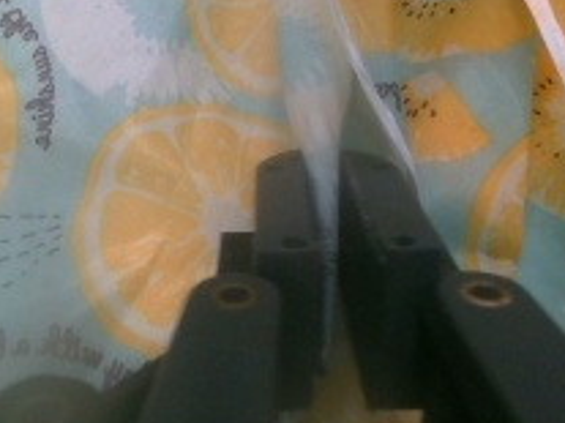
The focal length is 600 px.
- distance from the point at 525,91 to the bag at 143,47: 3.0 in
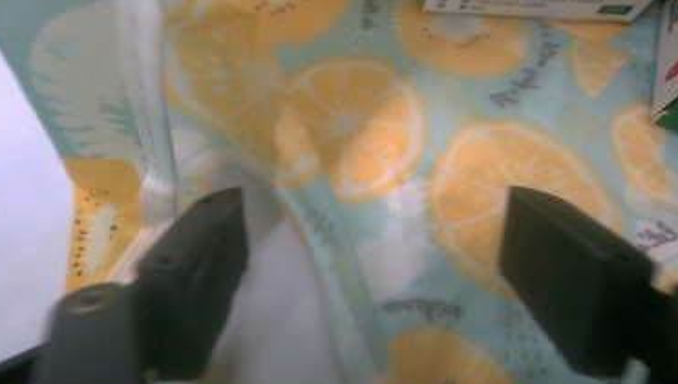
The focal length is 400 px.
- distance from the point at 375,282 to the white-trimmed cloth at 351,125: 1.9 in
